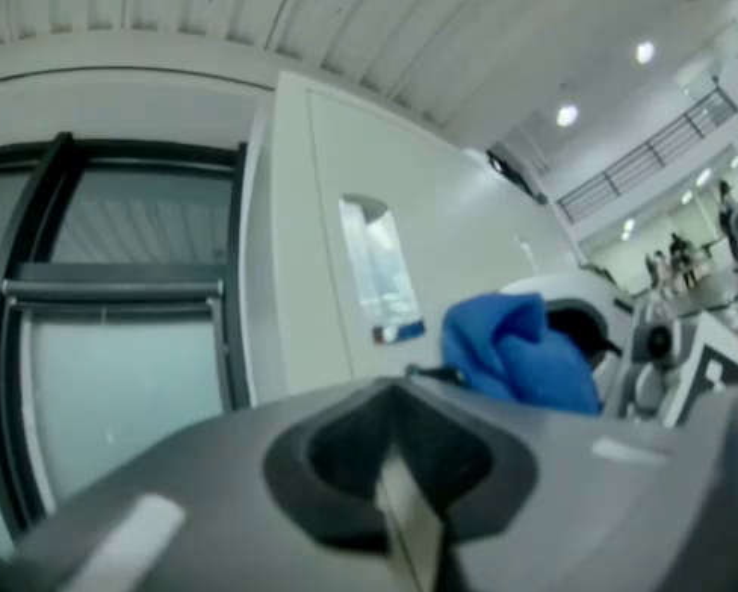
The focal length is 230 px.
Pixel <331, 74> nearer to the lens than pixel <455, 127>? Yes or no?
yes
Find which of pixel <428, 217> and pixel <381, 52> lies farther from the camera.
pixel <381, 52>
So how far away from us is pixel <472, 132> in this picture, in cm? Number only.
117.2
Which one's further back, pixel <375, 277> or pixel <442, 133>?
pixel <442, 133>
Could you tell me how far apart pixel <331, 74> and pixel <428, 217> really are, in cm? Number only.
127.4
